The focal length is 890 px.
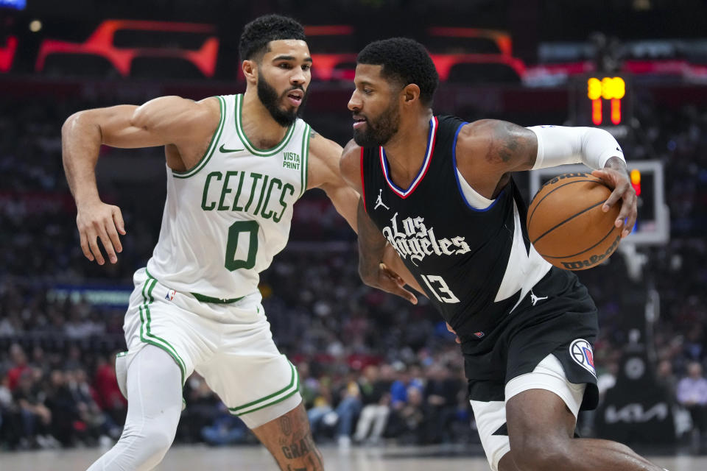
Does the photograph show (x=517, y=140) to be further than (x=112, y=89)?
No

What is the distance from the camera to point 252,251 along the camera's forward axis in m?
4.50

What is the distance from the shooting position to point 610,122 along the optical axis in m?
10.3

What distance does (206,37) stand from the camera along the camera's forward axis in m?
26.4

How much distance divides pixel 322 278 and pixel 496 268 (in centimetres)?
1881

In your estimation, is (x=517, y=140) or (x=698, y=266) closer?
(x=517, y=140)

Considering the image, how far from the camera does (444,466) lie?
924cm

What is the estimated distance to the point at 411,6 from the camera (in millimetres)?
28078

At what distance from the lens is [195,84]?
24.1 meters

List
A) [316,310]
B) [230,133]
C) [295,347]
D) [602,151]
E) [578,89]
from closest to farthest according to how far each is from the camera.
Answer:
[602,151] → [230,133] → [578,89] → [295,347] → [316,310]

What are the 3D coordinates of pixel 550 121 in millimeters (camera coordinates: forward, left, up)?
(25453, -5610, 3261)

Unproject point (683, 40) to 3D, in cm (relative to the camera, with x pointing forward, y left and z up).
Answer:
(2719, -1005, 595)

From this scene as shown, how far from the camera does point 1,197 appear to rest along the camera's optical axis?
22.6 meters

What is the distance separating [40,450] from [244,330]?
956 cm

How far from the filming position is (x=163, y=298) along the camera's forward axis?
438cm

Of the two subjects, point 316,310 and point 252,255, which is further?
point 316,310

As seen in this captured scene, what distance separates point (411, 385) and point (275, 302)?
22.0 feet

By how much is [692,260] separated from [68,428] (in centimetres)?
1593

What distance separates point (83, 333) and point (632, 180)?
10758 millimetres

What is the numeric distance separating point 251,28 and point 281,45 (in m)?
0.24

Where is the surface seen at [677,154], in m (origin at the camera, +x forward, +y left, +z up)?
(24.81, -8.99, 2.24)

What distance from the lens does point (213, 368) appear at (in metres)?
4.49

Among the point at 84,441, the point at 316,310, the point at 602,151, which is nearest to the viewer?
the point at 602,151
